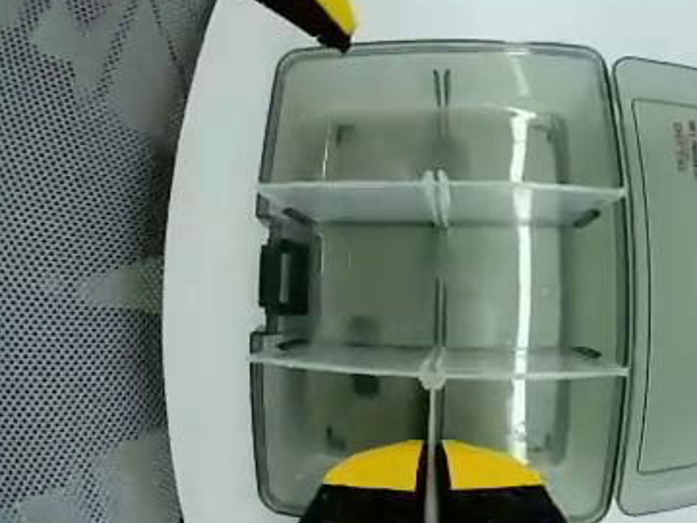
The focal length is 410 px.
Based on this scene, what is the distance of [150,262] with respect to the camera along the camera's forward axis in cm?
22.6

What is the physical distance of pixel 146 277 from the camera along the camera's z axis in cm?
22.4

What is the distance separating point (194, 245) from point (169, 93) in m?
0.109

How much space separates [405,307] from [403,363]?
1.64 inches

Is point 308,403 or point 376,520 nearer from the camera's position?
point 376,520

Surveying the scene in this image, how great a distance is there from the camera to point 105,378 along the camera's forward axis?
196 millimetres

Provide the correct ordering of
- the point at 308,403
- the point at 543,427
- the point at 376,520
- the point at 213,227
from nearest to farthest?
the point at 376,520 → the point at 543,427 → the point at 308,403 → the point at 213,227

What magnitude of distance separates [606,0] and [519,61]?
0.106m

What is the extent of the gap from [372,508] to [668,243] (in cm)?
12.5

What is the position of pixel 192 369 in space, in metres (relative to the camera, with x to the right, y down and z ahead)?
(-0.077, 0.051, 0.183)

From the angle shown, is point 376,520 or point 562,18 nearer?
point 376,520

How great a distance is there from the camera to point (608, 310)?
0.366ft

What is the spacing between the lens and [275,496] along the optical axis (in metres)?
0.119

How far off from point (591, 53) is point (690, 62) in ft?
0.325

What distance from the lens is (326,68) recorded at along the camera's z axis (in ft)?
0.452

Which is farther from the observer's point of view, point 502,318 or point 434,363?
point 502,318

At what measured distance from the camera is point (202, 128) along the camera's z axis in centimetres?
19.6

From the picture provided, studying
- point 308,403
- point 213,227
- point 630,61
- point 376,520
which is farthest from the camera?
point 213,227

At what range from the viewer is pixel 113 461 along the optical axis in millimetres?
188

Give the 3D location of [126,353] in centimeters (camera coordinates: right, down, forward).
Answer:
(-13.1, 5.2, 20.9)

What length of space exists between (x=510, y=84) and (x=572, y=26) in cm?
7.0

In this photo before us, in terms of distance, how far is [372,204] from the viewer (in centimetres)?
13.3

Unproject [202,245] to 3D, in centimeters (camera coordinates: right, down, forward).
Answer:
(-7.1, -0.8, 18.8)
